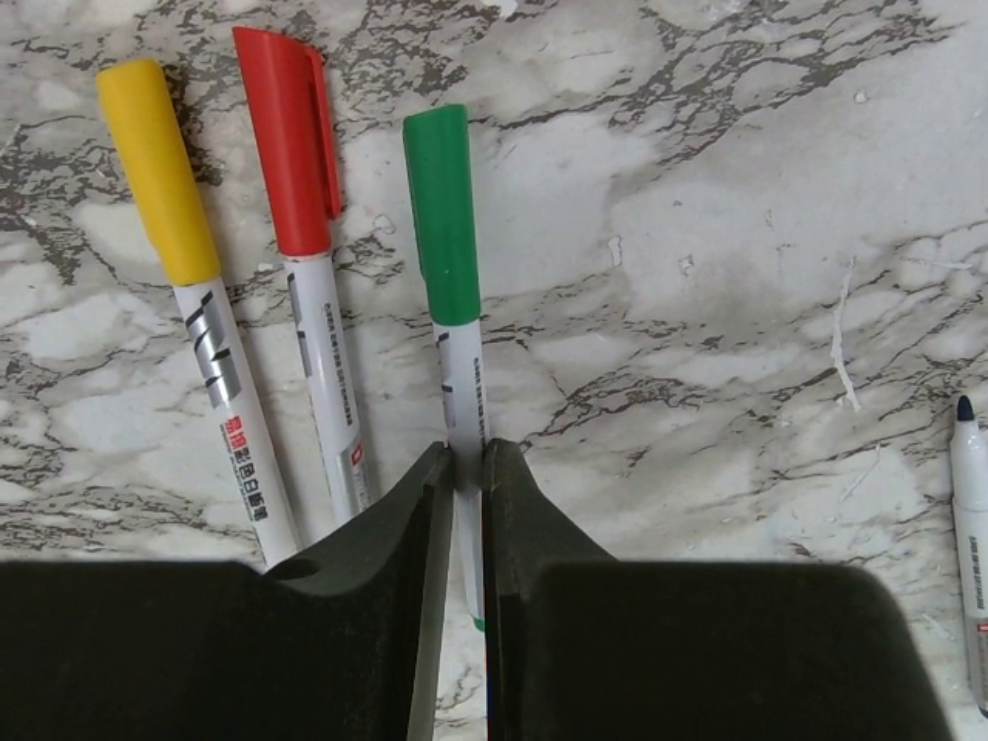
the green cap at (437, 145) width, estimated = 0.4 inches
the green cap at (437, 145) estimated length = 1.6 inches
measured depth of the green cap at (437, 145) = 4.2 inches
